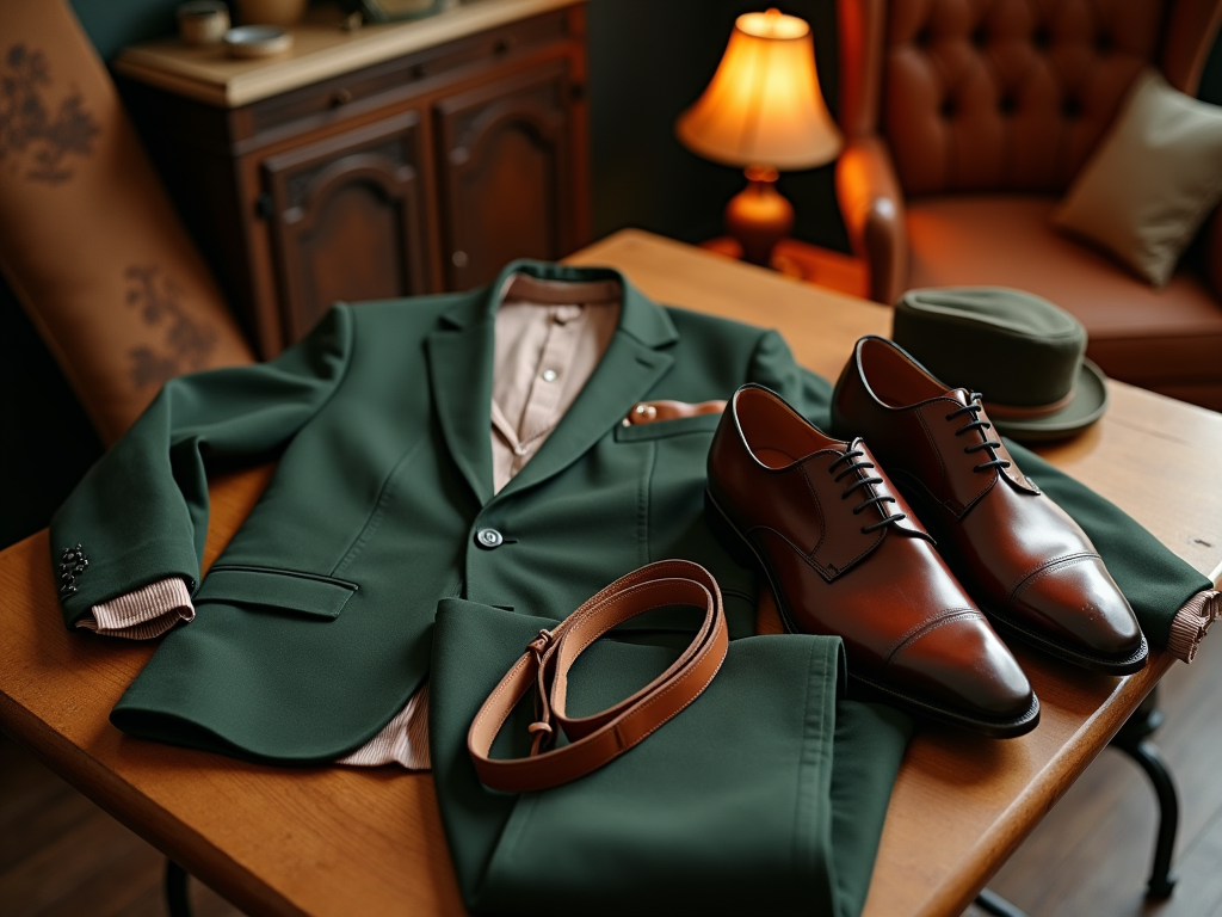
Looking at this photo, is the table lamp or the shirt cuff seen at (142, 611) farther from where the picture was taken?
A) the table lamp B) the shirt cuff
A
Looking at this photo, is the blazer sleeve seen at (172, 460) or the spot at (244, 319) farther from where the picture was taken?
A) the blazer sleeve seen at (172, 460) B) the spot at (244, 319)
B
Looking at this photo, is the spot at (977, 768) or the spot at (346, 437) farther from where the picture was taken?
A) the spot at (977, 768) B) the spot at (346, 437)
B
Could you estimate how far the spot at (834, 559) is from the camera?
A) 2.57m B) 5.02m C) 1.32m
C
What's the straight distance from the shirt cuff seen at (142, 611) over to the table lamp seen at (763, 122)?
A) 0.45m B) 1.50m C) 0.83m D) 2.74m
B
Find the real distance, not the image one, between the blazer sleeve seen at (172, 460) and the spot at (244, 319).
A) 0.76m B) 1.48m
A
